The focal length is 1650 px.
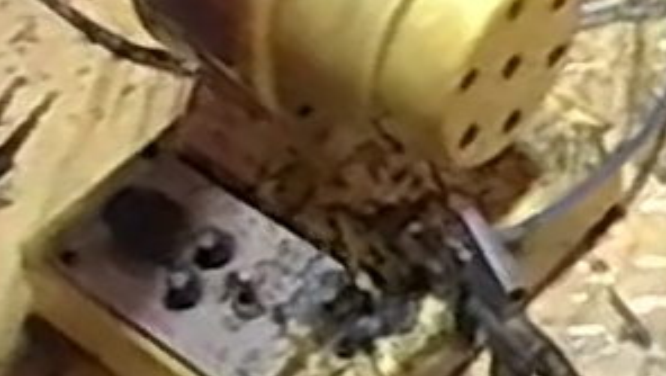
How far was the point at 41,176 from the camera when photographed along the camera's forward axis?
2.616 feet

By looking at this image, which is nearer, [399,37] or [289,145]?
[399,37]

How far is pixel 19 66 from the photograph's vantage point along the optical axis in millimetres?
844

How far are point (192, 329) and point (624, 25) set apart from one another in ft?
0.989

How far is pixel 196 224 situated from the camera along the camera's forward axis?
2.182ft

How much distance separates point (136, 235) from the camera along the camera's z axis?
0.670 m

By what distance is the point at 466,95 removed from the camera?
0.589 m

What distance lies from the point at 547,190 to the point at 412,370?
101 mm

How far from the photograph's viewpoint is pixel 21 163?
31.51 inches

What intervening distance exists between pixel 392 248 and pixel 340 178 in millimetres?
43

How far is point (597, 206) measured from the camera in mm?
741

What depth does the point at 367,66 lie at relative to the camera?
23.81 inches

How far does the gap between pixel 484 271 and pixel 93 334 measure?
172mm

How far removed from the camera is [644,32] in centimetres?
82.5

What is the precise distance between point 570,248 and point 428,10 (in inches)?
7.74

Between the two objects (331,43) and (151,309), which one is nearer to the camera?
(331,43)

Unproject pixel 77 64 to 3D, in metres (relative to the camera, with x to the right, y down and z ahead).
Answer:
(-0.129, -0.063, 0.842)

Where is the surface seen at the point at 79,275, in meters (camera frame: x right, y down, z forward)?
(-0.103, 0.036, 0.677)

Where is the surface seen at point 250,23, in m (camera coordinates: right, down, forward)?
(-0.030, -0.060, 0.600)

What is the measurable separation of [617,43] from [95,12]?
0.273 metres
